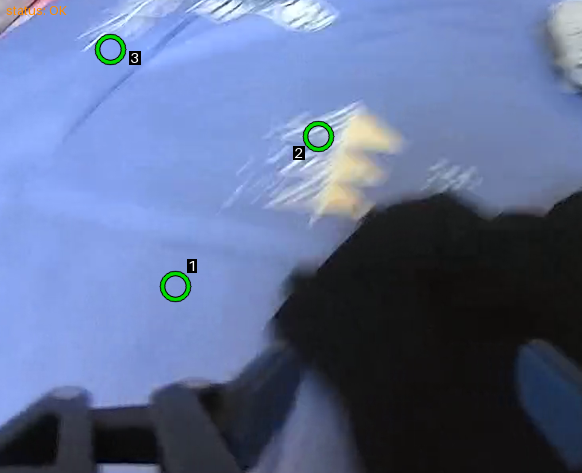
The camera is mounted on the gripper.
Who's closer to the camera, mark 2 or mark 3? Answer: Mark 2, by the look of it.
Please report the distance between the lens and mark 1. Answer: It's about 36.4 centimeters away.
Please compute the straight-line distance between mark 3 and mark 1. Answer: Just about 34.8 centimeters.
